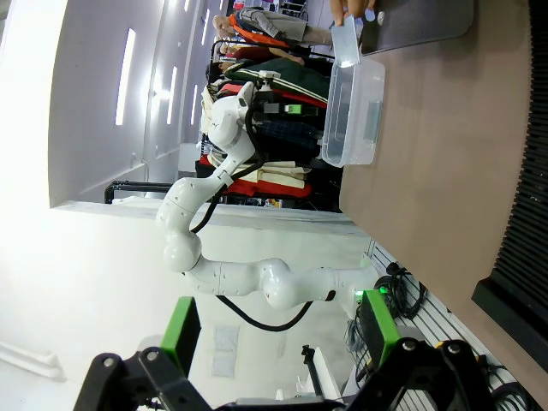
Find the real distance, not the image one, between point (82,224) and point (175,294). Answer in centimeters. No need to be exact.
Best guess: 85 centimeters.

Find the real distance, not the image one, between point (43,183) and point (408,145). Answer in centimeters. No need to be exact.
Best guess: 230 centimeters.

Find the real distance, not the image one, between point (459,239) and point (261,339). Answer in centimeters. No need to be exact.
Best guess: 212 centimeters.

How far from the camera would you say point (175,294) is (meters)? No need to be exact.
Its depth is about 2.13 meters.

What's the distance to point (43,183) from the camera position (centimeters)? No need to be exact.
I'd estimate 180 centimeters.

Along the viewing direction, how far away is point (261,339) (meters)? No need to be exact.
Looks like 2.30 meters.

